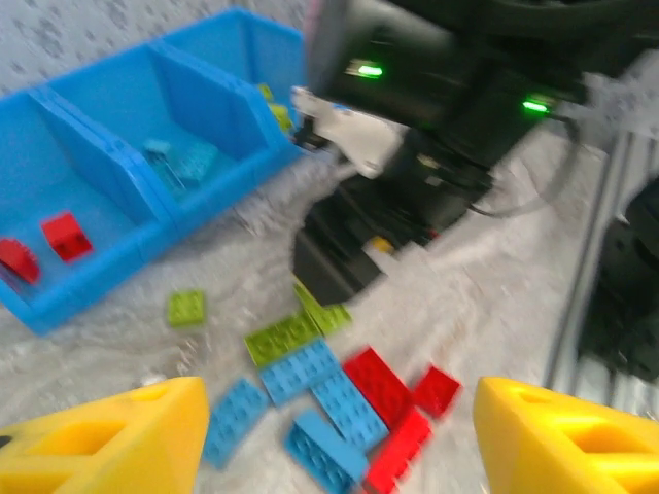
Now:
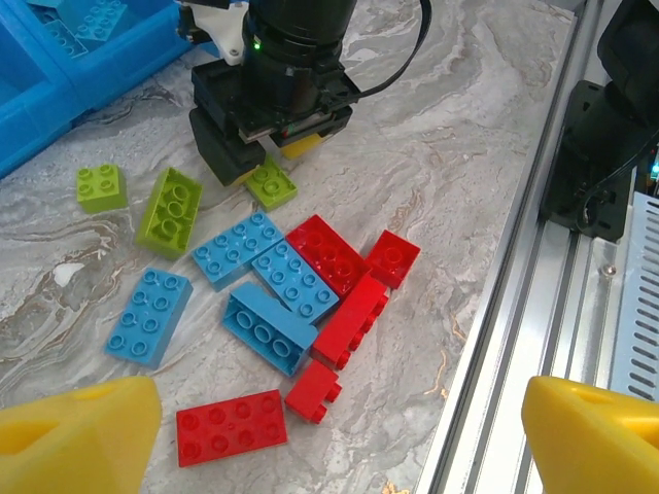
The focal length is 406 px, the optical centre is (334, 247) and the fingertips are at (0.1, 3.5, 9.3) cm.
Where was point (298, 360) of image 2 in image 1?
[348, 488]
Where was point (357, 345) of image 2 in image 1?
[404, 477]
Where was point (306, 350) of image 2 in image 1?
[356, 480]
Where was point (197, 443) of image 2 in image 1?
out of view
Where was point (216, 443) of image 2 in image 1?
out of view
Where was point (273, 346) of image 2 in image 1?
[328, 473]
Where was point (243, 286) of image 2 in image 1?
[303, 411]
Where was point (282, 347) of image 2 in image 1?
[336, 475]
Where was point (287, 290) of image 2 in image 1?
[342, 418]
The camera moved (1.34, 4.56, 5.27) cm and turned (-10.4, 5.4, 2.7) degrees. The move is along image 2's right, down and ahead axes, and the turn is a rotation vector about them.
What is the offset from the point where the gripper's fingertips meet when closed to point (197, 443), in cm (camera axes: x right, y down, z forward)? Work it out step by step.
Match in image 1: out of view, so can't triangulate
Depth ≈ 23.6 cm
Right of the camera ≈ -8.1 cm
Down from the camera ≈ 11.5 cm
From the fingertips = (right, down, depth) - fingertips = (-8.1, 11.5, 23.6) - (0.1, 3.5, 9.3) = (-8.2, 8.0, 14.3) cm
Between the fingers? no
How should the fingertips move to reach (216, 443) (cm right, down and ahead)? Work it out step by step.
Match in image 1: out of view, so can't triangulate
Depth ≈ 24.0 cm
Right of the camera = (x - centre x) * depth / focal length = (216 - 334) * 24.0 / 406 = -7.0 cm
Down from the camera = (y - centre y) * depth / focal length = (443 - 247) * 24.0 / 406 = 11.6 cm
From the fingertips = (right, down, depth) - fingertips = (-7.0, 11.6, 24.0) - (0.1, 3.5, 9.3) = (-7.1, 8.1, 14.7) cm
Between the fingers? no
